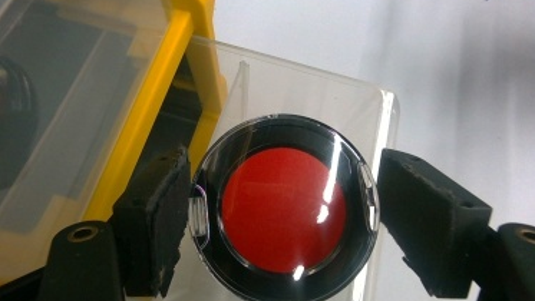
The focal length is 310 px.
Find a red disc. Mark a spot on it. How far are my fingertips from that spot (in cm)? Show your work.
Where the fingertips would meet: pixel (283, 171), depth ≈ 11.4 cm
Red disc: pixel (283, 209), depth ≈ 8.5 cm
Ahead = object depth - fingertip depth = 8.5 - 11.4 = -2.9 cm
Right of the fingertips ≈ -0.2 cm
Down from the fingertips ≈ 0.9 cm
Total distance = √(ahead² + right² + down²) = √((-2.9)² + (-0.2)² + 0.9²) = 3.0 cm
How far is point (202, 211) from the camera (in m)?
0.084
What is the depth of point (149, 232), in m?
0.065
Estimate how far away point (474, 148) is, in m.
0.249
